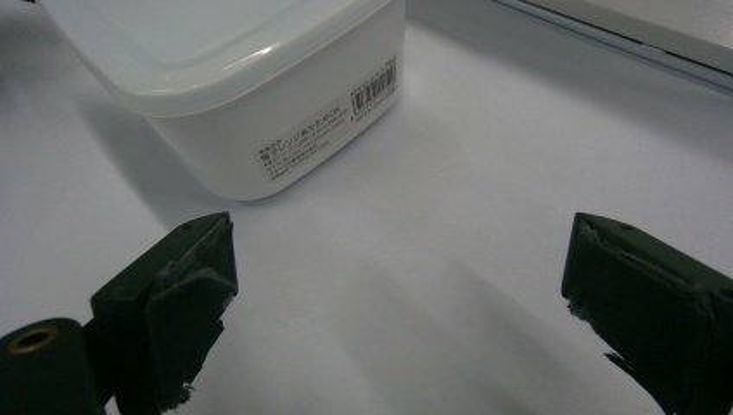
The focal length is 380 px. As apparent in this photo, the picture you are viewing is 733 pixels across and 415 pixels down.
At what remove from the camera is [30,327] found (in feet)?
0.188

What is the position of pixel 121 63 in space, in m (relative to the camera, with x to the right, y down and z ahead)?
(-0.071, -0.042, 0.108)

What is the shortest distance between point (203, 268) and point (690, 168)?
0.175m

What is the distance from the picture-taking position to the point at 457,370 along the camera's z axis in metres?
0.115

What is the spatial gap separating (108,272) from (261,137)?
0.084 metres

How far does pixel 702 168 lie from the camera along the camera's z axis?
144 mm

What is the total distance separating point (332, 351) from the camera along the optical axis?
0.122 metres

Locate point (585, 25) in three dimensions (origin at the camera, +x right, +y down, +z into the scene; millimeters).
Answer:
(110, -91, 187)

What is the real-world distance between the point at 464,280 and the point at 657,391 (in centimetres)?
6.7

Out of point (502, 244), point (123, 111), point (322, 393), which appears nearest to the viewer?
point (322, 393)

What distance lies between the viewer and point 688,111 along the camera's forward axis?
0.159 meters

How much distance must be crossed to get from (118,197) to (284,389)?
11.5 centimetres

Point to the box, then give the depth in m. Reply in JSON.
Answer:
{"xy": [234, 95], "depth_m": 0.106}

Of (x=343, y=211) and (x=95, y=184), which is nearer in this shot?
(x=343, y=211)

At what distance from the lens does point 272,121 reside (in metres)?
0.125

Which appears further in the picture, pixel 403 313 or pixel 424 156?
pixel 424 156

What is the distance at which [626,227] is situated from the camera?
7.8 cm

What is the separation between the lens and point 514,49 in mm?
192
